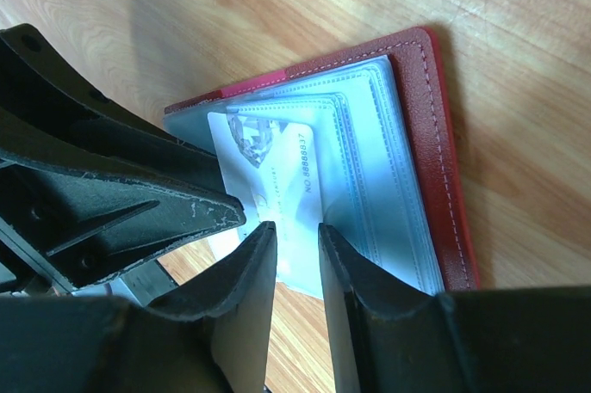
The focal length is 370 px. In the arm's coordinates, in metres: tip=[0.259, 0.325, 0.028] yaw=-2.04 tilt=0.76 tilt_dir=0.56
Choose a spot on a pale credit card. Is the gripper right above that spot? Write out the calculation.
Pale credit card: at (265, 147)
Spot straight below the gripper: (301, 220)
Error right in the image ≈ -0.016 m
Error up in the image ≈ 0.030 m
Image right, in the arm's axes = (cos(yaw), sin(yaw)) = (cos(-2.04), sin(-2.04)) = (-0.452, -0.892)
Image up, in the arm's axes = (-sin(yaw), cos(yaw)) = (0.892, -0.452)
Move = error right * image right + error up * image up = -0.016 * (-0.452, -0.892) + 0.030 * (0.892, -0.452) = (0.034, 0.001) m
Goal = tip + move = (0.259, 0.325) + (0.034, 0.001) = (0.293, 0.326) m
Distance to move = sqrt(0.034^2 + 0.001^2) = 0.034 m
Lined up (within 0.02 m)? 0.034 >= 0.02, so no
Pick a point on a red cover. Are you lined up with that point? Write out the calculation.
Red cover: at (410, 46)
Spot straight below the gripper: (301, 220)
Error right in the image ≈ 0.038 m
Error up in the image ≈ 0.072 m
Image right, in the arm's axes = (cos(yaw), sin(yaw)) = (cos(-2.04), sin(-2.04)) = (-0.452, -0.892)
Image up, in the arm's axes = (-sin(yaw), cos(yaw)) = (0.892, -0.452)
Move = error right * image right + error up * image up = 0.038 * (-0.452, -0.892) + 0.072 * (0.892, -0.452) = (0.047, -0.066) m
Goal = tip + move = (0.259, 0.325) + (0.047, -0.066) = (0.306, 0.259) m
Distance to move = sqrt(0.047^2 + (-0.066)^2) = 0.081 m
Lined up (within 0.02 m)? 0.081 >= 0.02, so no
